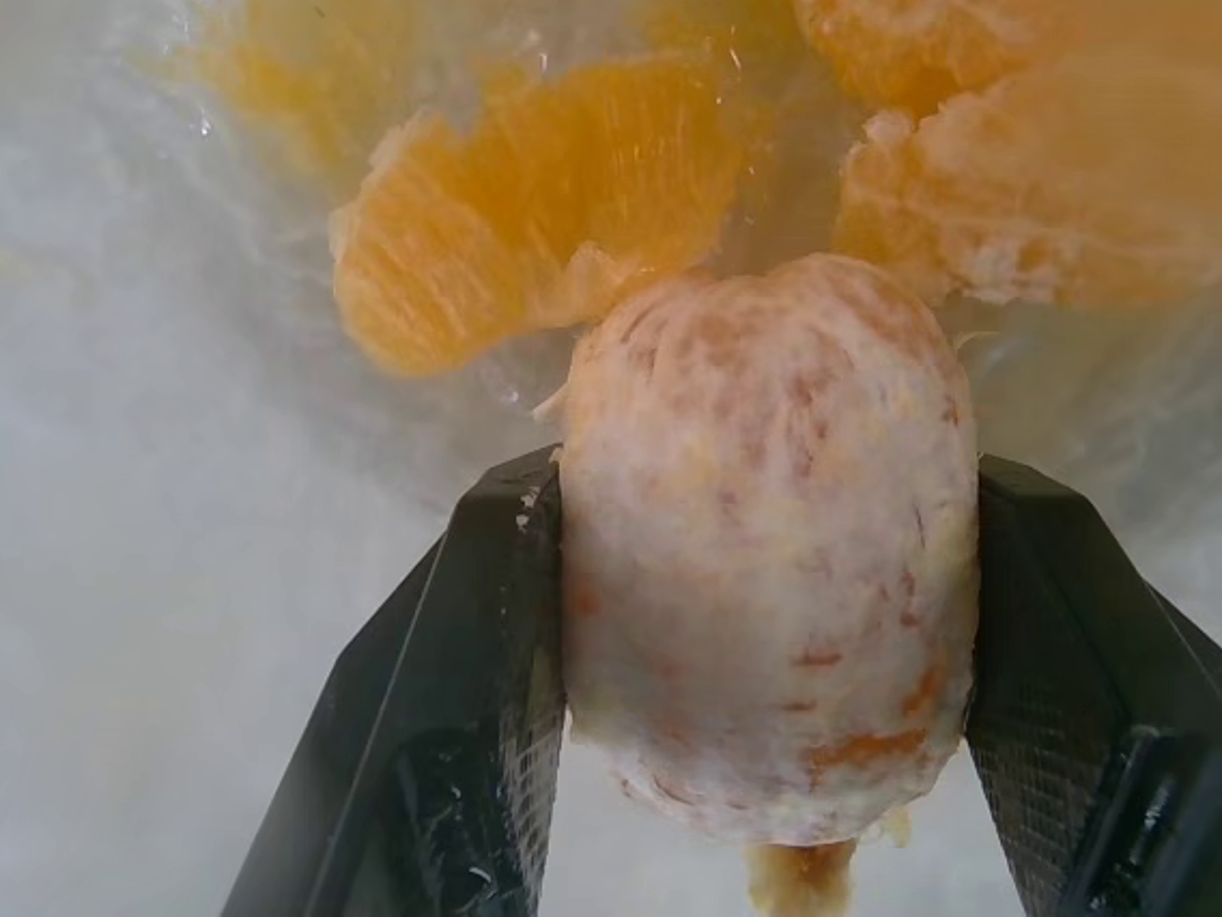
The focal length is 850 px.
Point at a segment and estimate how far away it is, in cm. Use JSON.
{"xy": [771, 541], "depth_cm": 6.8}
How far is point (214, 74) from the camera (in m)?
0.102
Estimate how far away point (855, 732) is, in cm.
7.3
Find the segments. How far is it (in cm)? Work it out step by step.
Pixel: (549, 207)
Opposite edges: (334, 279), (731, 142)
Span in pixels = sqrt((731 - 334)^2 + (279 - 142)^2) = 420 px
True span ≈ 4.2 cm
Depth = focal length * true span / span in pixels = 850 * 4.2 / 420 = 8.5 cm
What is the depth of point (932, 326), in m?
0.077
